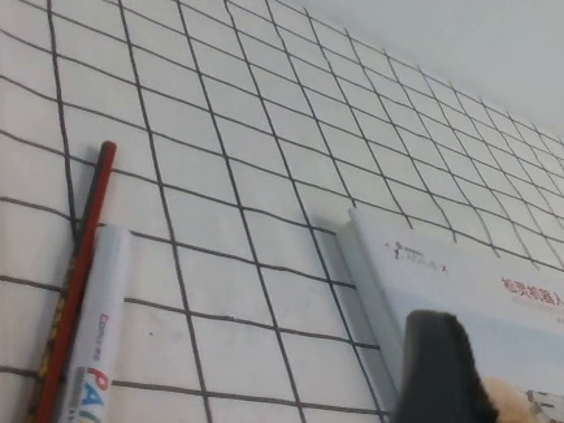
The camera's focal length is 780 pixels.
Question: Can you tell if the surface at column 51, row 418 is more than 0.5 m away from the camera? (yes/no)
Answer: No

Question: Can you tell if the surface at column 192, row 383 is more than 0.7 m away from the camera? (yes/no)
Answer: No

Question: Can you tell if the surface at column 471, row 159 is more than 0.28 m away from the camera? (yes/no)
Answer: Yes

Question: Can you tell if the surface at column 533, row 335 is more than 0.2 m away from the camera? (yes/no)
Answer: Yes

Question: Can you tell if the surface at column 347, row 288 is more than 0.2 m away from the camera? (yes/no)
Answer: Yes

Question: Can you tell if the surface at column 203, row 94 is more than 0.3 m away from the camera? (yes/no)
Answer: Yes

